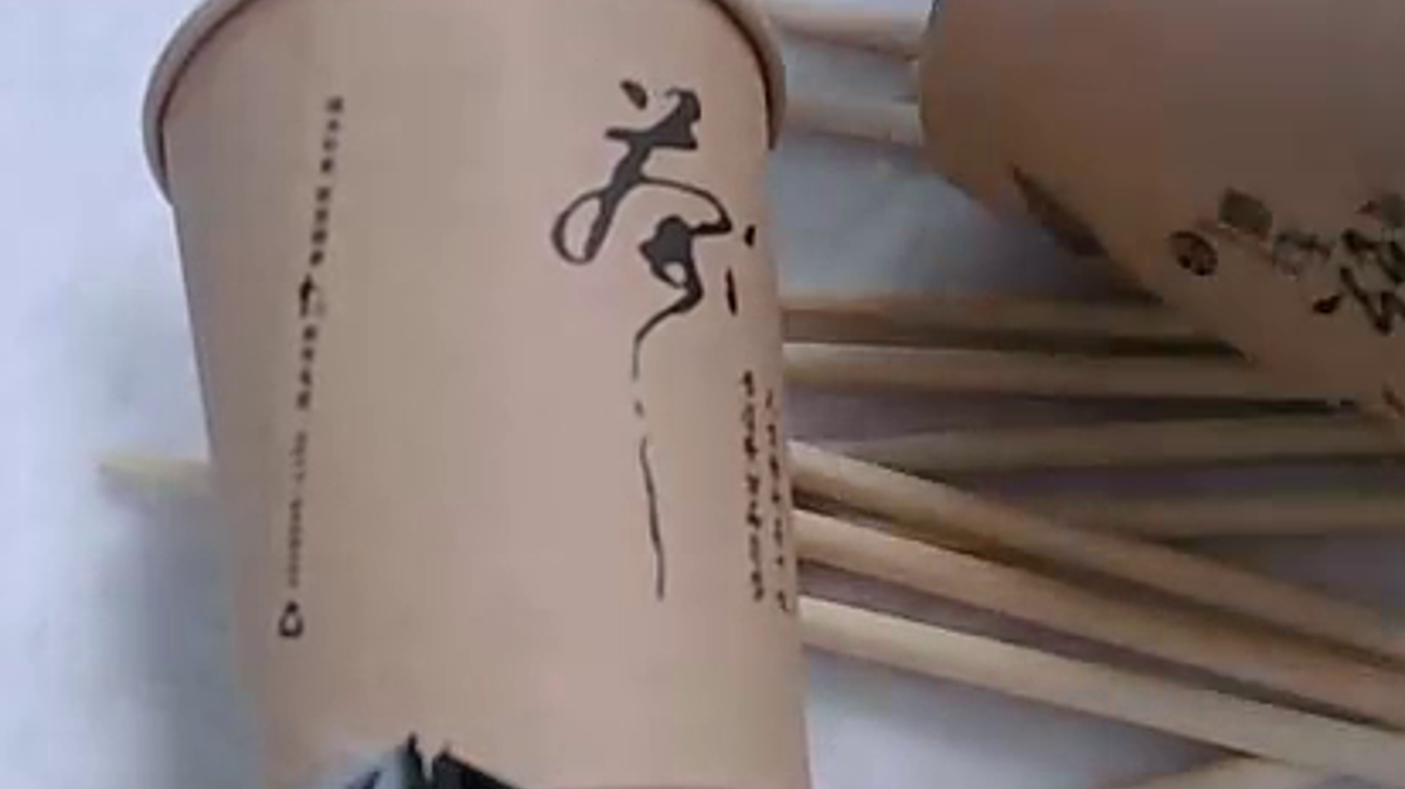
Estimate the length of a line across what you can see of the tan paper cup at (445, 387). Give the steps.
Actual size ≈ 5.0 cm
Edges: (209, 397), (777, 373)
Apparent size = √((777 − 209)² + (397 − 373)²) = 569 px
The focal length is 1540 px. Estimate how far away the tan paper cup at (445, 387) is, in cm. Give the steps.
Depth = focal length × actual size ÷ apparent size = 1540 × 5.0 ÷ 569 = 13.5 cm
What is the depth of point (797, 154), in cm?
19.8
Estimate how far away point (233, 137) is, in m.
0.138
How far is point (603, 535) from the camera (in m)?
0.121
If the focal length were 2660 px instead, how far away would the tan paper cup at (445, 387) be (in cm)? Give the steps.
Depth = focal length × actual size ÷ apparent size = 2660 × 5.0 ÷ 569 = 23.4 cm
